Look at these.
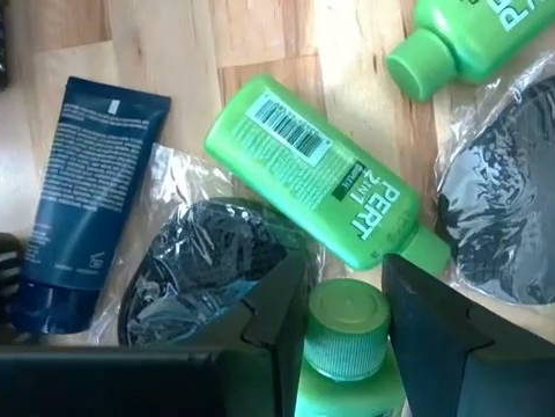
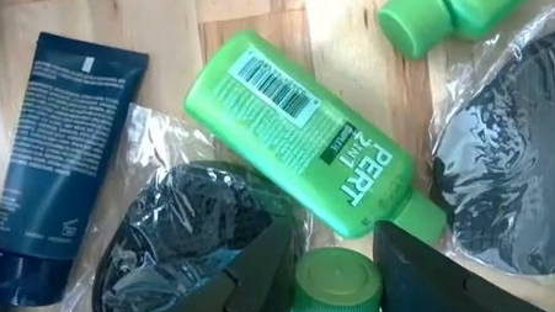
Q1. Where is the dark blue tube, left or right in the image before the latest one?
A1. left

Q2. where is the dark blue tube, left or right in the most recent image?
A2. left

